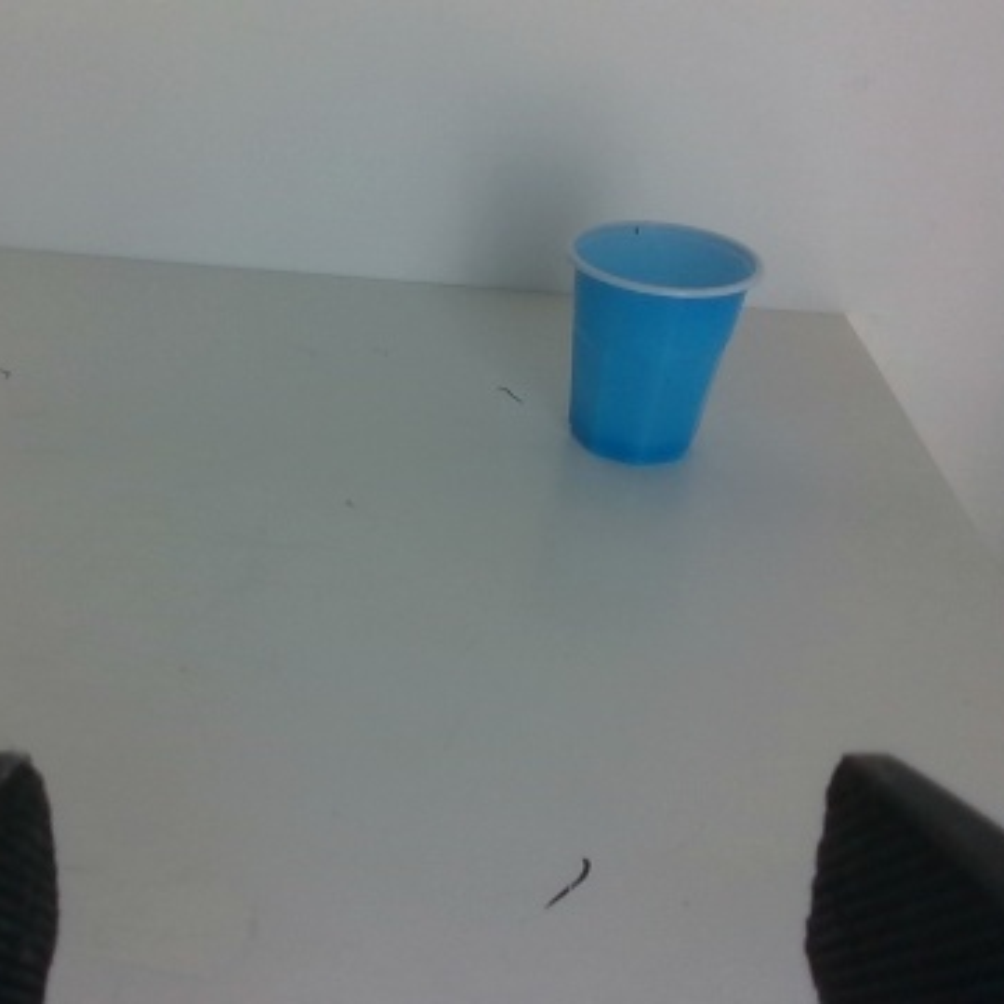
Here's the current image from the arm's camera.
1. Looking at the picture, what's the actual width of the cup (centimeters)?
5.5 cm
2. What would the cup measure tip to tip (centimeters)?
9.3 cm
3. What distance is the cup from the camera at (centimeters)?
45.2 cm
